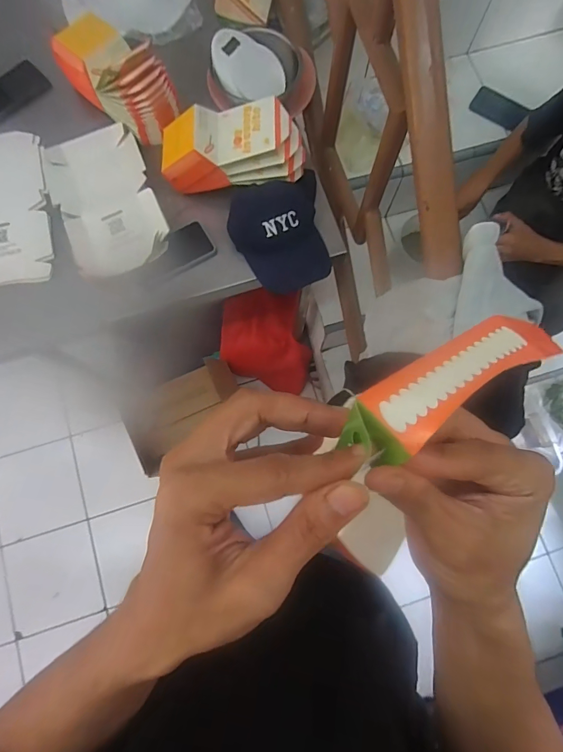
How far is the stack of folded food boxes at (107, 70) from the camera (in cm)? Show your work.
Endpoints: (63, 29), (175, 119)
Real size ≈ 26.3 cm
Size in the image = √((175 - 63)² + (119 - 29)²) = 144 px
Focal length ≈ 410 px
Distance from the camera = focal length · real size / size in the image = 410 · 26.3 / 144 = 74.9 cm
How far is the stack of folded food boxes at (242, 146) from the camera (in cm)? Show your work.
Endpoints: (161, 155), (302, 136)
Real size ≈ 25.2 cm
Size in the image = √((302 - 161)² + (155 - 136)²) = 142 px
Distance from the camera = focal length · real size / size in the image = 410 · 25.2 / 142 = 72.8 cm
